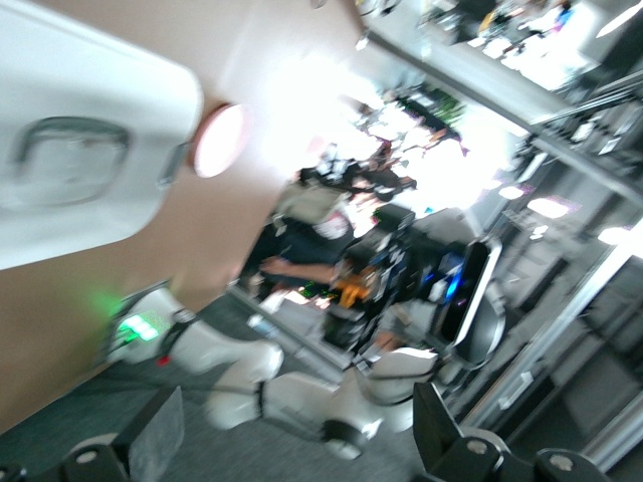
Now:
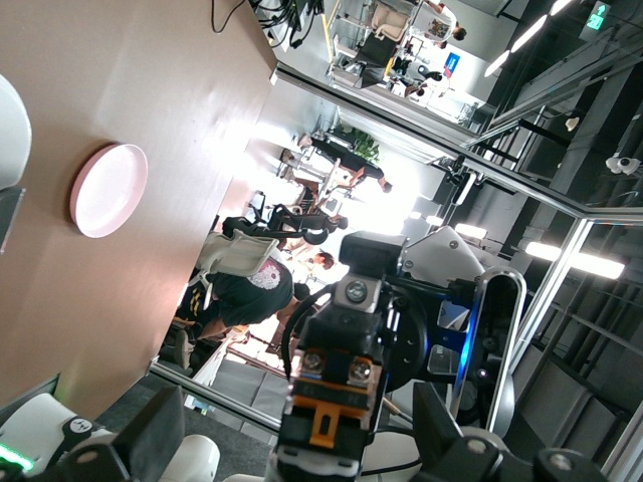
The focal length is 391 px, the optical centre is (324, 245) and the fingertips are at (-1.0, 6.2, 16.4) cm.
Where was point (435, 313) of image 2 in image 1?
[438, 262]
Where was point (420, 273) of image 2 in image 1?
[433, 234]
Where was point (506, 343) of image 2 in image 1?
[475, 286]
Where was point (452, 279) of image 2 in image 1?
[451, 241]
